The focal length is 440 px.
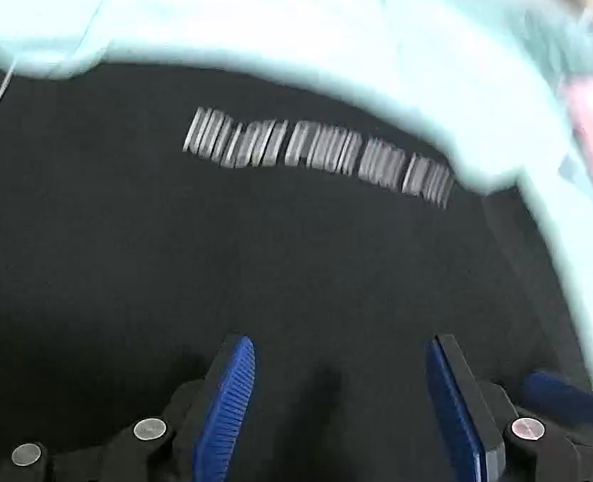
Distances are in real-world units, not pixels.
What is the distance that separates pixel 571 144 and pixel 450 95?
353 millimetres

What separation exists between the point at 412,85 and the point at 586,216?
365mm

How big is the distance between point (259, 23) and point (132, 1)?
0.14 metres

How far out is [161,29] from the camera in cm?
35.2

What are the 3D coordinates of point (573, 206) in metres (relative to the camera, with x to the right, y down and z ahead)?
(0.431, -0.052, 0.593)

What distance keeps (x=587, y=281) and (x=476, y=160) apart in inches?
8.92

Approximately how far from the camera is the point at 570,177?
646 mm

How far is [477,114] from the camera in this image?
581mm

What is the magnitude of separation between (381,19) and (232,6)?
0.26m

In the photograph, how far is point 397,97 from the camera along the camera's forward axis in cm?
49.0

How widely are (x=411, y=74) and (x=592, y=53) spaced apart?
58.6 centimetres

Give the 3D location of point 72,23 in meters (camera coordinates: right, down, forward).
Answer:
(-0.198, -0.182, 0.310)

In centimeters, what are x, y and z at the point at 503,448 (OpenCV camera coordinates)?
(3.8, 4.0, 7.0)

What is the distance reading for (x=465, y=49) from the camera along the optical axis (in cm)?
67.8

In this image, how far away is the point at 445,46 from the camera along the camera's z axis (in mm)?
646

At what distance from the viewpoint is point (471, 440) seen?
7.5cm

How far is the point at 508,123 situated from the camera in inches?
24.55

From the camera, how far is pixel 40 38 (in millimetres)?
288
